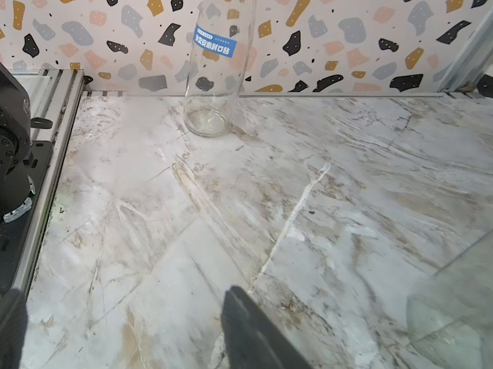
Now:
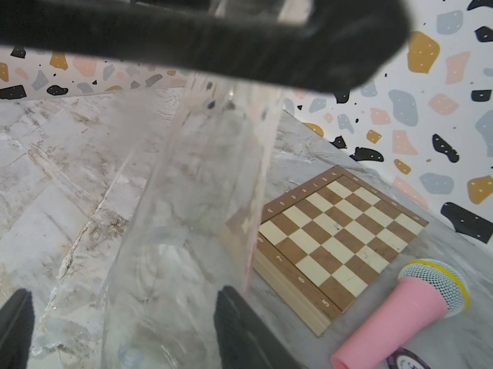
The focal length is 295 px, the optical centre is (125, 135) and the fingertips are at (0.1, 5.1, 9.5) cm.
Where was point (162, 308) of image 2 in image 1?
out of view
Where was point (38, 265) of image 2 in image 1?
[184, 338]
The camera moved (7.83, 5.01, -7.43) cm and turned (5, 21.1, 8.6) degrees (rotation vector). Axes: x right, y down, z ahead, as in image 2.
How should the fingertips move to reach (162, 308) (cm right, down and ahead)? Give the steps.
Same point in image 1: out of view, so can't triangulate
Depth ≈ 11.8 cm
Right of the camera ≈ 1.5 cm
Down from the camera ≈ 6.5 cm
Offset = (right, down, depth) - fingertips = (1.5, 6.5, 11.8) - (0.1, 5.1, 9.5) = (1.4, 1.4, 2.3) cm
Is that point where the fingertips would close? no
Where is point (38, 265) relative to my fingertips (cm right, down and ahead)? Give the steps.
Same point in image 1: (184, 338)
Lens distortion: small
Without the rotation = (184, 338) rotated by (-5, -21.1, -8.6) degrees = (108, 369)
Shift in y = 369 - 265 = 104 px
Pixels from centre = 369 - 135 = 234 px
Depth = (focal length · move down - pixels from centre · move ahead) / shift = (295 · 5.01 - 234 · (-7.43)) / 104 = (1477.95 - (-1738.62)) / 104 = 3216.57 / 104 = 30.9 cm
Right of the camera ≈ -9.2 cm
Down from the camera ≈ 12.8 cm
Offset = (right, down, depth) - fingertips = (-9.2, 12.8, 30.9) - (0.1, 5.1, 9.5) = (-9.3, 7.7, 21.4) cm
Is that point where the fingertips would close? no
